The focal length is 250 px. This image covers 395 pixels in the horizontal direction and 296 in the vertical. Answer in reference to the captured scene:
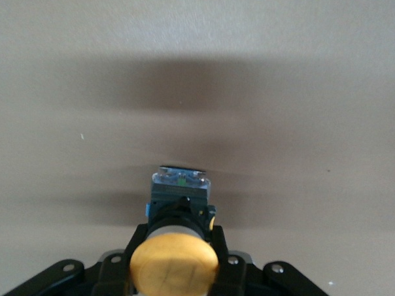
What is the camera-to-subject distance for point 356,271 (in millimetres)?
205

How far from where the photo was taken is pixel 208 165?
175mm

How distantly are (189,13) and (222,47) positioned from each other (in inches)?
1.06

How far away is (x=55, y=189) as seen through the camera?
182mm

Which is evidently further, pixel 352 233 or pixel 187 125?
pixel 352 233

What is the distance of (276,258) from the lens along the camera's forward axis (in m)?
0.20

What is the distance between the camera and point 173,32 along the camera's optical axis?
0.483 ft

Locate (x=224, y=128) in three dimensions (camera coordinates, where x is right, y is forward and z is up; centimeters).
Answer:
(1.8, 16.6, 1.3)

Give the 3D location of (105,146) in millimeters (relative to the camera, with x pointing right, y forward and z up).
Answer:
(-62, 171, 1)

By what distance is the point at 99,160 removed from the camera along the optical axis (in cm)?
17.4

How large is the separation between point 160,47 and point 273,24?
0.07 m

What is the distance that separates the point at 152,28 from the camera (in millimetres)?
147

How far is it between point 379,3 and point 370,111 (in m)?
0.06

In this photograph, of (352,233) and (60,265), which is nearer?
(60,265)

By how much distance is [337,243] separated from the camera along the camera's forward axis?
0.644 feet

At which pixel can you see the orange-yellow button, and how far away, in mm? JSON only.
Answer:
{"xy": [175, 265], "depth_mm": 105}

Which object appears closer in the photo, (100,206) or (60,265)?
(60,265)

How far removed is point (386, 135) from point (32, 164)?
0.795 ft
